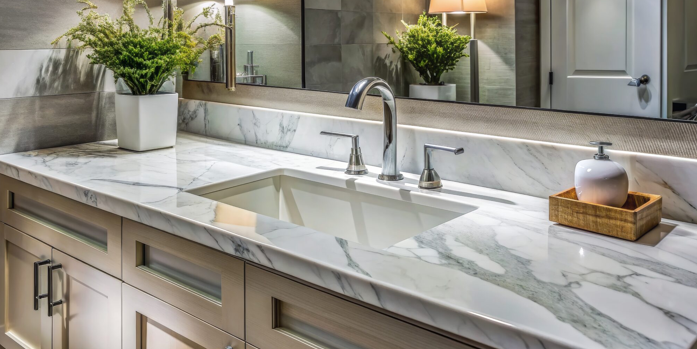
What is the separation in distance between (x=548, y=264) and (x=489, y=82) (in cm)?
55

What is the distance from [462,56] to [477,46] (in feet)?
0.17

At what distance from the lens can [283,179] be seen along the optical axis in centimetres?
159

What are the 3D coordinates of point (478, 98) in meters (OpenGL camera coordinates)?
(0.30, 0.18, -1.32)

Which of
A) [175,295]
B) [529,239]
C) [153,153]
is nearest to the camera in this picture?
[529,239]

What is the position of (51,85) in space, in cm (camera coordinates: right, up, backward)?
(-98, 29, -194)

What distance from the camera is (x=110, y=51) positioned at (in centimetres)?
179

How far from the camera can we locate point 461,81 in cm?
135

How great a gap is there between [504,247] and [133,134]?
132 centimetres

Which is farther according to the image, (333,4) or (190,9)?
(190,9)

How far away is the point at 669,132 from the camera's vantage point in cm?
105

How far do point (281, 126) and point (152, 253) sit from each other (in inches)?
26.7

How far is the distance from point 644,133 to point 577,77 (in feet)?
0.56

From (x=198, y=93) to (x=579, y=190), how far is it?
157cm

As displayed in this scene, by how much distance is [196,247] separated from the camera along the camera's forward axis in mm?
1132

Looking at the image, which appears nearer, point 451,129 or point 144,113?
point 451,129

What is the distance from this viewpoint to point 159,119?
1849 mm

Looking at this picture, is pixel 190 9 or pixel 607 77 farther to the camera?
pixel 190 9

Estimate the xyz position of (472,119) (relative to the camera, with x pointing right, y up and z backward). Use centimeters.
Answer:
(29, 13, -135)

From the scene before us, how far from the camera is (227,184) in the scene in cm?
145

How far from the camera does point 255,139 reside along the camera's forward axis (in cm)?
193

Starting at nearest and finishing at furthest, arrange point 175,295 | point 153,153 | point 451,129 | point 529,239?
point 529,239 → point 175,295 → point 451,129 → point 153,153

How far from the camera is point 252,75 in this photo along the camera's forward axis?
6.38 feet
